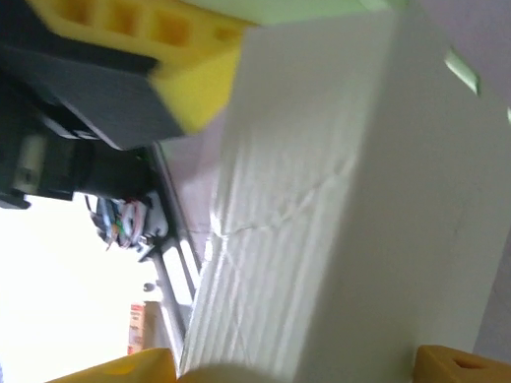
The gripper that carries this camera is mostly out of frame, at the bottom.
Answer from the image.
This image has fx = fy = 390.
Which ways, and how much each, should the gripper shift so its fingertips land on the box at (374, 162)?
That's 0.6 inches right, 2.0 inches up and 0.2 inches forward.
